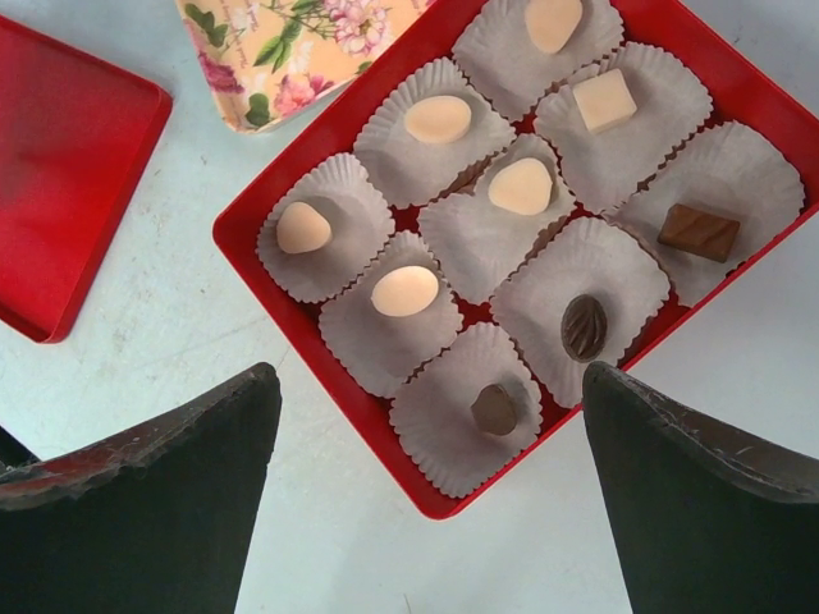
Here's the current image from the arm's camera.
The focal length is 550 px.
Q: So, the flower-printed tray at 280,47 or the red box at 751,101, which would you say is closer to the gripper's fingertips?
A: red box
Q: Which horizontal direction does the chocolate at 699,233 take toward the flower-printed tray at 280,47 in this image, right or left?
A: left
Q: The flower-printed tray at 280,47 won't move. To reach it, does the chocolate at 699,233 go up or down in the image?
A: up
